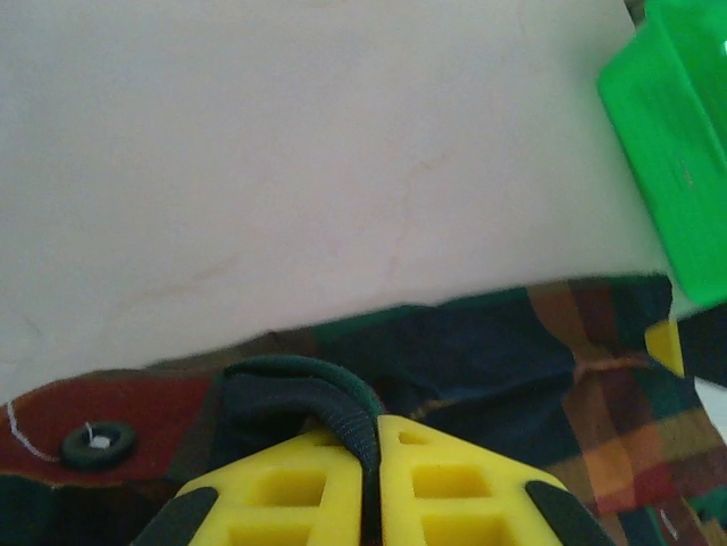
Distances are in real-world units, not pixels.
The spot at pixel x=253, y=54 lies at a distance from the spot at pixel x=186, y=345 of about 9.0 inches.
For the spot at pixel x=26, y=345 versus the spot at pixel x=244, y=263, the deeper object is the spot at pixel x=244, y=263.
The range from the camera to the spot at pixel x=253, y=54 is 13.6 inches.
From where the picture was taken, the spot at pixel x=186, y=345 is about 10.6 inches away.
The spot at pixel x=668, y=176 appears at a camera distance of 18.8 inches.
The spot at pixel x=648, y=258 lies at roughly 19.4 inches from the camera.
